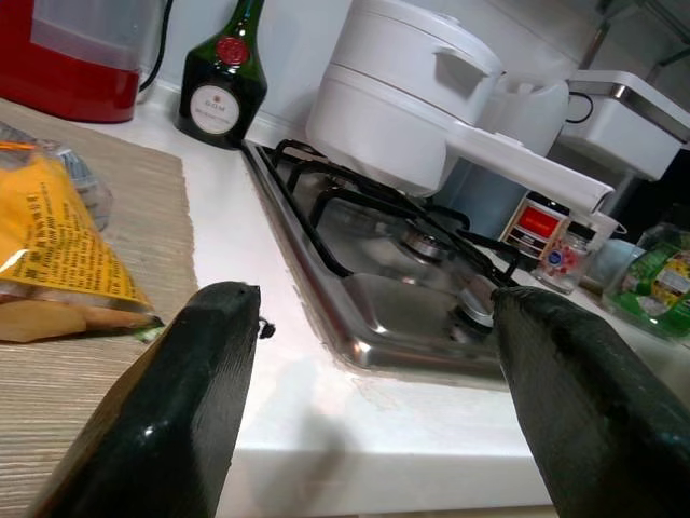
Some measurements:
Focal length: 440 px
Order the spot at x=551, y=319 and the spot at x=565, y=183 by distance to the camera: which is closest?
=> Going with the spot at x=551, y=319.
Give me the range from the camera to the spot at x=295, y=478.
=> I'd estimate 15.4 centimeters.
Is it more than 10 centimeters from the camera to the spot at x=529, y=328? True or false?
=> False
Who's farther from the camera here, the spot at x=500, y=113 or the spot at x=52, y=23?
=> The spot at x=500, y=113 is further.
